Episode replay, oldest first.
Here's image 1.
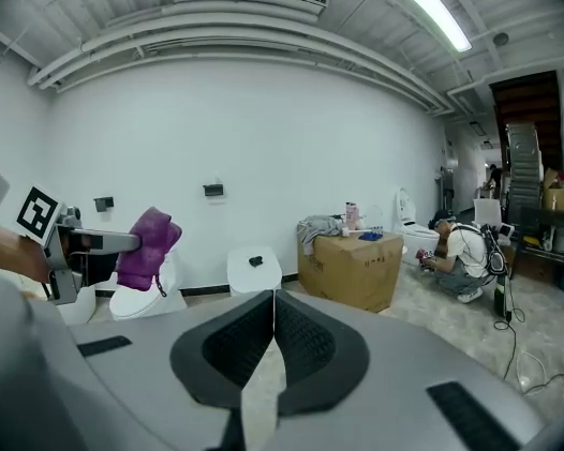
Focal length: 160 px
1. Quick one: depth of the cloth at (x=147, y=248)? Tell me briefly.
Roughly 0.20 m.
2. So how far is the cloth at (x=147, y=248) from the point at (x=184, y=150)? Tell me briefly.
Approximately 1.43 m.
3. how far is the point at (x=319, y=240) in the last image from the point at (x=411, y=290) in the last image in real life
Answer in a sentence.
I get 1.14 m.
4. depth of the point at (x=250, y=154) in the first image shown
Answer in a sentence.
Its depth is about 1.41 m.
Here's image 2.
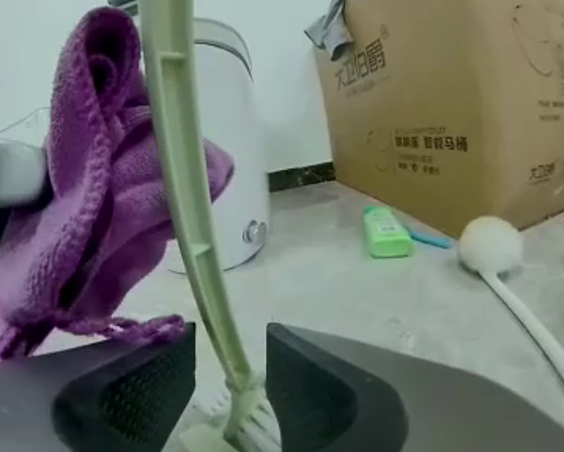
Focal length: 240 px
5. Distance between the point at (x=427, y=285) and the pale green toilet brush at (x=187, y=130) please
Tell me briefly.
About 0.41 m apart.
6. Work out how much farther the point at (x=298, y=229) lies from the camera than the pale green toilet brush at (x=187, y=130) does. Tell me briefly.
0.58 m.
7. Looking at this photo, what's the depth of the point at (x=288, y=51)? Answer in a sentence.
I'd estimate 0.92 m.
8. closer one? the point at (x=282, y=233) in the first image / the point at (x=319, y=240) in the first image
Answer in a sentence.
The point at (x=319, y=240) in the first image is closer.
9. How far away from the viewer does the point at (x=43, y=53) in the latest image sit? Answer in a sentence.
It's about 0.69 m away.
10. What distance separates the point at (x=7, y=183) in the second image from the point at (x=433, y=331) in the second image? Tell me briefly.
0.39 m or so.
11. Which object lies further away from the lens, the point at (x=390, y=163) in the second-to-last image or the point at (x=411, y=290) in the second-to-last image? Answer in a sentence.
The more distant is the point at (x=390, y=163) in the second-to-last image.
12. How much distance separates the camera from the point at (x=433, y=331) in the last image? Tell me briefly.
Looks like 0.28 m.
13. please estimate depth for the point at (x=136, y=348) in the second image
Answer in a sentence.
That's 0.07 m.
